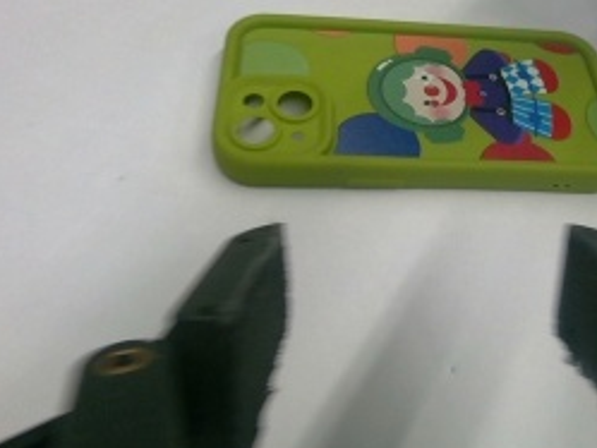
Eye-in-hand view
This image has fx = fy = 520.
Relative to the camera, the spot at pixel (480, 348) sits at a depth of 15 cm.
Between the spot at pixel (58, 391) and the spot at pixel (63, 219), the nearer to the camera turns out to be the spot at pixel (58, 391).
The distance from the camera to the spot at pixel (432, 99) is 19 cm.
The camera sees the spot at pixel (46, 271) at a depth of 17 cm.
